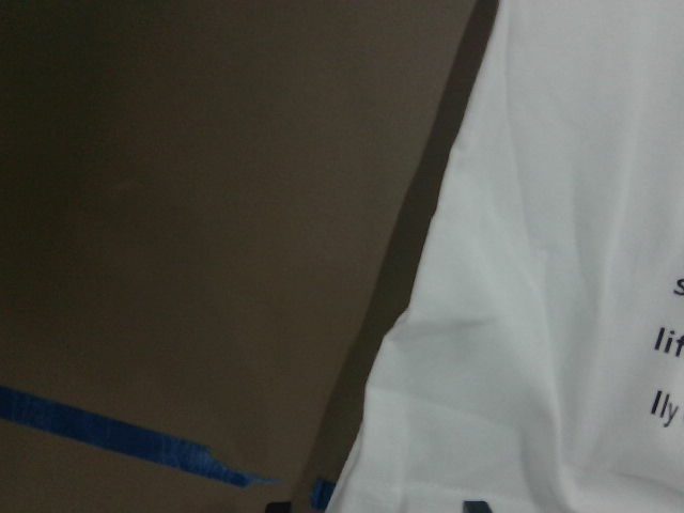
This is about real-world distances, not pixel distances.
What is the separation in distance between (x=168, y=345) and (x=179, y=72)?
8.8 centimetres

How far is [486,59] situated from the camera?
6.85 inches

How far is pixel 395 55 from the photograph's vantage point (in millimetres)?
169

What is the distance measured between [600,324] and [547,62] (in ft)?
0.321

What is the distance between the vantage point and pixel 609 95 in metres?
0.182

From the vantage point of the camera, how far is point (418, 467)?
0.176m

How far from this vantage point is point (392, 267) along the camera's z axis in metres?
0.173

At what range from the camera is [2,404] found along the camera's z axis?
154mm

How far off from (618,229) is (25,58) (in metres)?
0.209

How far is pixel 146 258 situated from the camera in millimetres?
159

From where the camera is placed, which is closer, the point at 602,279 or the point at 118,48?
the point at 118,48

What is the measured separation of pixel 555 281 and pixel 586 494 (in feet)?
0.265

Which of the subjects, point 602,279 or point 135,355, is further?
point 602,279

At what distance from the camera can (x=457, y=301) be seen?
6.88 inches

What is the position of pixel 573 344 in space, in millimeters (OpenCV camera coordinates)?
(86, 32, 184)

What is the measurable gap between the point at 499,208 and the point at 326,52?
0.265ft

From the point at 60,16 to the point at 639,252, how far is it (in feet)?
0.703

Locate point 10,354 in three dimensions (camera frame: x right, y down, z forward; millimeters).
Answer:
(-103, 30, 154)

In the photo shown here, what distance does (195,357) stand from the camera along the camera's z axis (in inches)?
6.43

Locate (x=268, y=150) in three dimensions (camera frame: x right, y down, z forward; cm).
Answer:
(-2.4, -3.6, 16.4)
